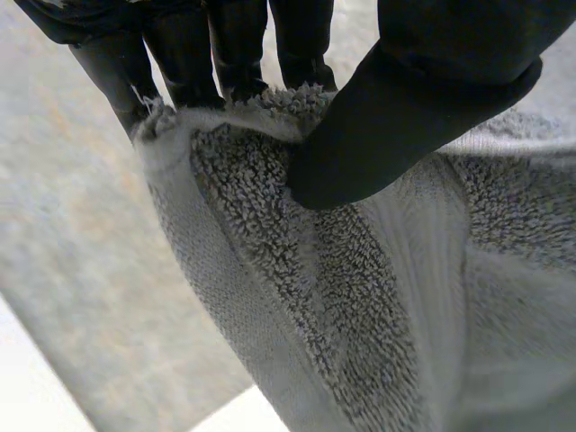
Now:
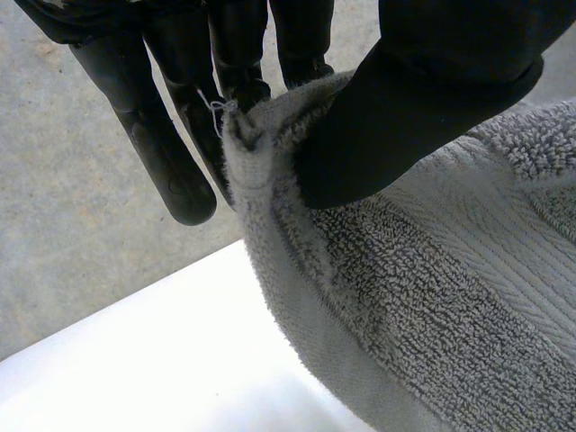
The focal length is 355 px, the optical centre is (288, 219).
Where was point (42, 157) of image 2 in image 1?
[169, 273]
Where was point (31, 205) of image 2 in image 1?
[164, 316]
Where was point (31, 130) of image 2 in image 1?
[160, 252]
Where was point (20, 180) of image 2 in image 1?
[154, 295]
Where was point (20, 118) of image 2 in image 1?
[151, 243]
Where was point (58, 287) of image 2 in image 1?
[189, 387]
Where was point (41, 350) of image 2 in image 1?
out of view
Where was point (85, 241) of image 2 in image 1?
[208, 342]
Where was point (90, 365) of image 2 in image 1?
out of view
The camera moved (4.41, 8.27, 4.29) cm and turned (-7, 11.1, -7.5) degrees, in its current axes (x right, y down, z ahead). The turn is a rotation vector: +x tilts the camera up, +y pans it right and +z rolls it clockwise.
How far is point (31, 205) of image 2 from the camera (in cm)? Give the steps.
Same point in image 1: (164, 316)
Lens distortion: small
With the camera's turn undone = (164, 316) rotated by (7, -11.1, 7.5) degrees = (74, 255)
Parallax in y = 255 - 205 = 50 px
Pixels from centre = 255 - 219 = 36 px
Depth = (focal length * move down - pixels from centre * move ahead) / parallax = (355 * 8.27 - 36 * 4.29) / 50 = (2935.85 - 154.44) / 50 = 2781.41 / 50 = 55.6 cm
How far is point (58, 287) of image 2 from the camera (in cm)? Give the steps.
Same point in image 1: (189, 387)
Lens distortion: small
With the camera's turn undone = (189, 387) rotated by (7, -11.1, 7.5) degrees = (97, 329)
Parallax in y = 329 - 287 = 42 px
Pixels from centre = 329 - 219 = 110 px
Depth = (focal length * move down - pixels from centre * move ahead) / parallax = (355 * 8.27 - 110 * 4.29) / 42 = (2935.85 - 471.9) / 42 = 2463.95 / 42 = 58.7 cm
